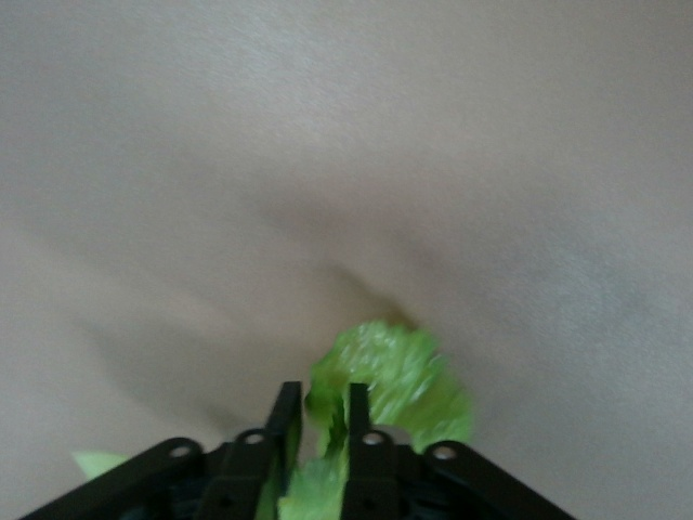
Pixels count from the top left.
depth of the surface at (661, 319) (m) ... 0.19
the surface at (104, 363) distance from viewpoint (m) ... 0.21
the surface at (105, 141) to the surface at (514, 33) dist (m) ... 0.18
